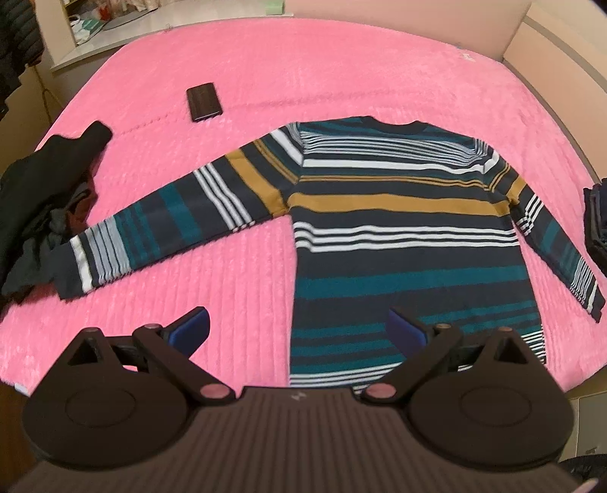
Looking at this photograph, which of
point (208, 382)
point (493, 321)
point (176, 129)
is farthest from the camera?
point (176, 129)

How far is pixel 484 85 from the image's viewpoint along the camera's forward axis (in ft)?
2.424

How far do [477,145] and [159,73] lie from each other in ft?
3.036

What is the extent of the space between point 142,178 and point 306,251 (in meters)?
0.356

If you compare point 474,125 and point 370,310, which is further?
point 474,125

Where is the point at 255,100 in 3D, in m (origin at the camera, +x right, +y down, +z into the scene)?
(-0.118, -0.356, 0.582)

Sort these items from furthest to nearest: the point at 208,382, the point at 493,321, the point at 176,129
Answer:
the point at 176,129
the point at 493,321
the point at 208,382

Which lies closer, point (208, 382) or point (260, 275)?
point (208, 382)

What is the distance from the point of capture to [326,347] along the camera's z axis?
0.346m

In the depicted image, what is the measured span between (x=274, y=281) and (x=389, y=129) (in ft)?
1.327

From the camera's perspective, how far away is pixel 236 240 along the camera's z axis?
1.361 feet

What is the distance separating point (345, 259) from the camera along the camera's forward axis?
15.83 inches

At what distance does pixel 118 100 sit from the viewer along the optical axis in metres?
0.606

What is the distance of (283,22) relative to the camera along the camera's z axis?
0.862m

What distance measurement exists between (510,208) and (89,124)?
1.063 meters

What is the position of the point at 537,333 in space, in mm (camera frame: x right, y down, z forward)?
(401, 139, 350)

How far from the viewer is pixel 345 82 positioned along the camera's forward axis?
0.639m

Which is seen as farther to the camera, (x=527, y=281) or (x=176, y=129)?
(x=176, y=129)

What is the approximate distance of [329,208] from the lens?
441mm

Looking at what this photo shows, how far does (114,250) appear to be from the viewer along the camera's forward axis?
38.7cm

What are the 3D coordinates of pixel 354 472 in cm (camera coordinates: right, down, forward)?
(0.9, 4.0, 3.9)

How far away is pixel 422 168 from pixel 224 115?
433 mm

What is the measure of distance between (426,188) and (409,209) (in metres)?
0.068
